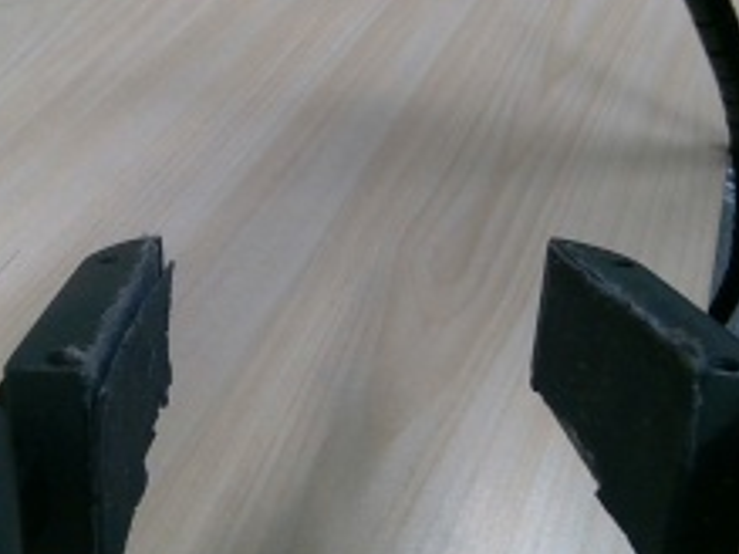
In this picture, how far from the camera is the surface at [612, 325]? (Unit: cm) A rough figure will do. Number only. 9
Can you measure the surface at [234, 315] to the surface at [1, 342]? (Unit: cm) A rough figure will do. Number only. 6
Can you tell if the surface at [234, 315] is closer to the camera than the surface at [470, 261]? (yes/no) yes
Compute the depth of the surface at [62, 170] in camera coordinates. (Unit: cm) A rough figure will do. Number only. 20
Find the real distance, not the image one, between the surface at [460, 393] and the surface at [62, 170]. (Unit: cm) A rough figure will do. Number only. 12
Is the distance from the camera to the surface at [656, 400] greater than the distance to the surface at [460, 393]? (yes/no) no
What distance is the surface at [1, 342] from the camera at? (Unit: cm) A rough figure will do. Number only. 16
